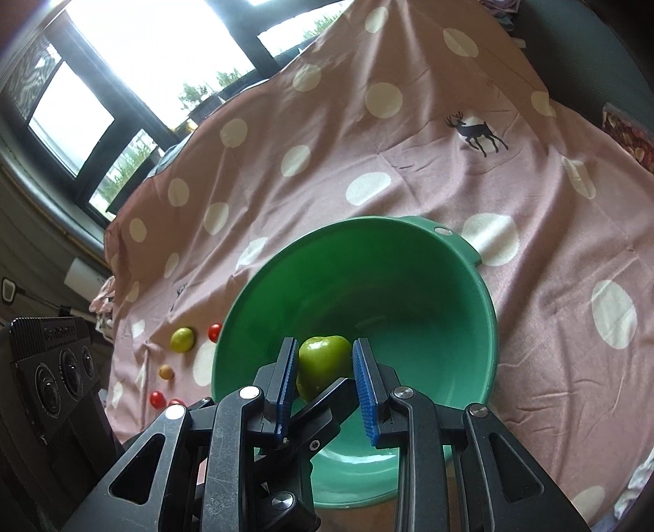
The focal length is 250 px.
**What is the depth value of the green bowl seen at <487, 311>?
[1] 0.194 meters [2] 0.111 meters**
2

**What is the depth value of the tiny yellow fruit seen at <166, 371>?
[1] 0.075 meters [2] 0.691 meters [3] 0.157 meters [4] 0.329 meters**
4

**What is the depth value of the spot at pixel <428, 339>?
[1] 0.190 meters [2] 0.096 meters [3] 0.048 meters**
1

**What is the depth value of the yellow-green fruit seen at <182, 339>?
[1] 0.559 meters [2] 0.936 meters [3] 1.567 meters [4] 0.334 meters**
4

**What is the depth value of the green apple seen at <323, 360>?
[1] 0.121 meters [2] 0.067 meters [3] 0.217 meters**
1

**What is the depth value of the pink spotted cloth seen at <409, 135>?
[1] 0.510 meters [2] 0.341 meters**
2

